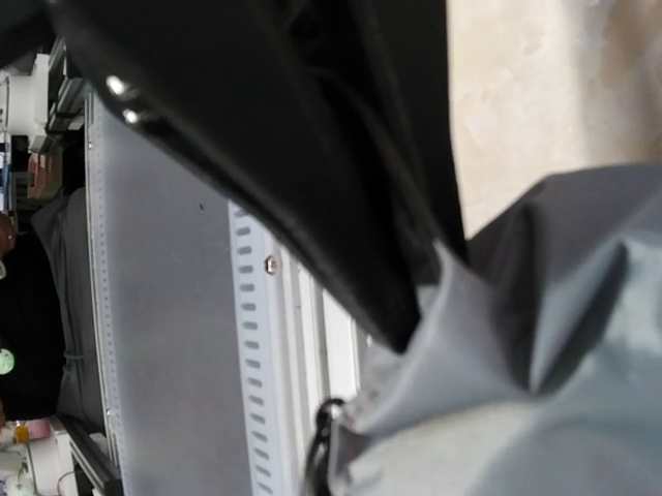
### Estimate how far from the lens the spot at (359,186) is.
Roughly 6.9 cm.

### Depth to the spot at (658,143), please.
Roughly 12.3 cm.

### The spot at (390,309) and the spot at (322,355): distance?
Roughly 17.5 cm.

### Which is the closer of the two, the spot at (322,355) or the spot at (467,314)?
The spot at (467,314).

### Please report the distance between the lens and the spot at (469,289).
Roughly 7.1 cm.

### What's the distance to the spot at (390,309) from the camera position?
Roughly 8.0 cm.

